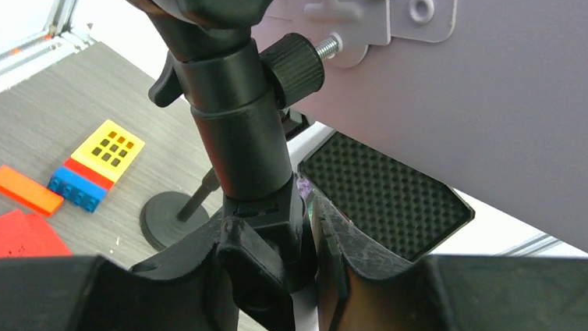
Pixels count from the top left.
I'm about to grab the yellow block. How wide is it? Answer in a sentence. The width across the yellow block works out to 0.067m.
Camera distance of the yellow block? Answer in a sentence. The distance from the camera to the yellow block is 0.477m.
